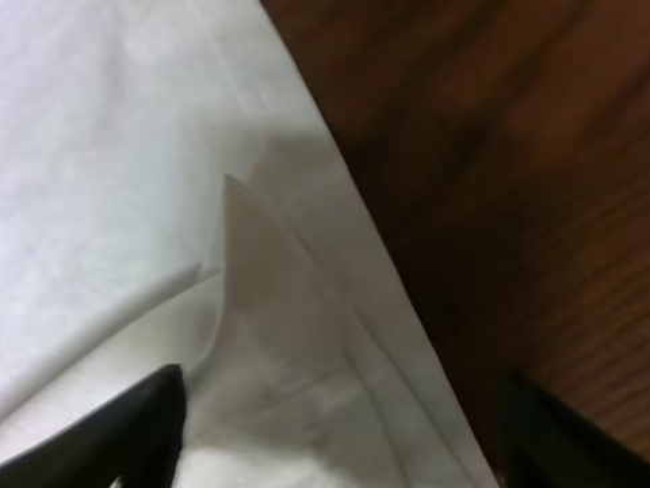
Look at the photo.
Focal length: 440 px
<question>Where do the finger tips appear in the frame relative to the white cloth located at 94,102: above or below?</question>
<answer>Below.</answer>
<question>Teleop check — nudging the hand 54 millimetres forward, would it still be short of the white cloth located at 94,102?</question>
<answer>Yep.</answer>
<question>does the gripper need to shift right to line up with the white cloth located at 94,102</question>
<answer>Nope.</answer>
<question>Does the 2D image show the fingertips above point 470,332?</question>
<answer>Nope.</answer>
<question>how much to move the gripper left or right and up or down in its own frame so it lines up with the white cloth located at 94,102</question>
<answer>Left: 81 millimetres, up: 53 millimetres.</answer>
